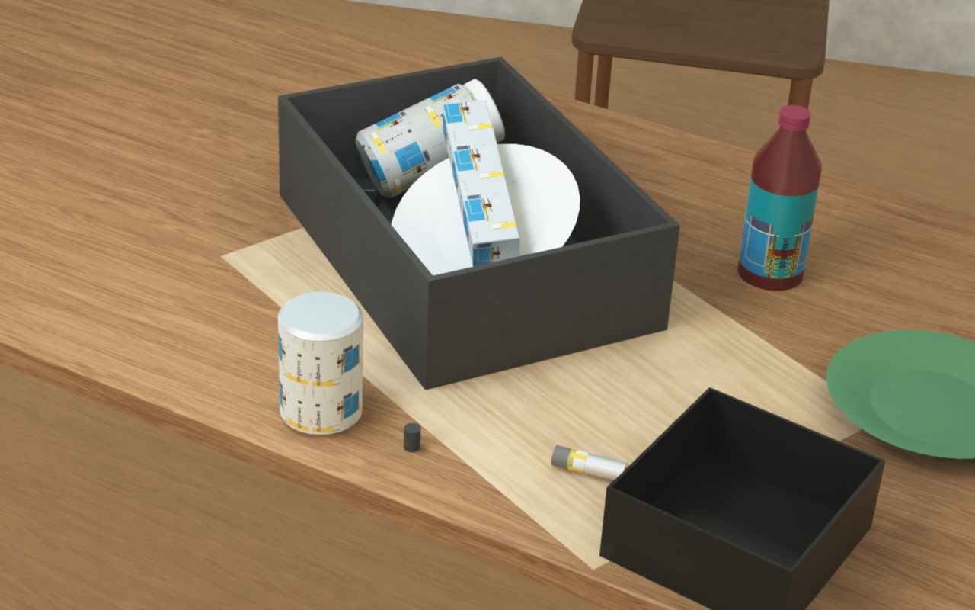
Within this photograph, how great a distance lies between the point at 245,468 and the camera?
2.877 m

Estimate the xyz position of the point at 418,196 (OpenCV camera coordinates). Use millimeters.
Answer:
(-69, -109, 1837)

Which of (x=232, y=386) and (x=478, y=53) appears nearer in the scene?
(x=232, y=386)

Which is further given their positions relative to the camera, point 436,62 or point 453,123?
point 436,62

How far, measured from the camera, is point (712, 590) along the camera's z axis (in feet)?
4.772

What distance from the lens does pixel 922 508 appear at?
158.3 cm

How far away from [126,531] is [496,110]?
1.137 metres

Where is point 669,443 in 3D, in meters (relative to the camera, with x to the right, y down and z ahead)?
(0.154, 0.117, 1.550)

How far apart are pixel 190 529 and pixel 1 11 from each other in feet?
2.780

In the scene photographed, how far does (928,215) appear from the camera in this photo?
2001mm

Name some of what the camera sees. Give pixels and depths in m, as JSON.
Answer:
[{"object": "bin", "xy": [743, 502], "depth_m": 1.574}, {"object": "battery", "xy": [587, 463], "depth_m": 1.589}]

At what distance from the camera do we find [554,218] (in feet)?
5.820

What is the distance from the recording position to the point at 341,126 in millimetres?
1951

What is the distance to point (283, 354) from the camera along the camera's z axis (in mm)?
1594

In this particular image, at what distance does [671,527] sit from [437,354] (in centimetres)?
32.3

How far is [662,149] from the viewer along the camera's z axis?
2.098 m

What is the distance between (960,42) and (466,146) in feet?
8.514
